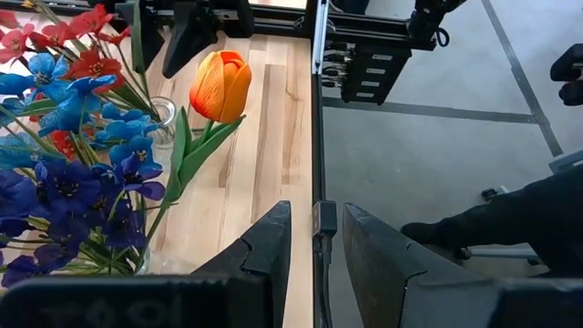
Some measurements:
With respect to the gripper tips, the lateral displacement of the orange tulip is 53 mm left.
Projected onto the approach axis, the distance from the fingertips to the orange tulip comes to 79 mm.
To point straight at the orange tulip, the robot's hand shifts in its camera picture up.
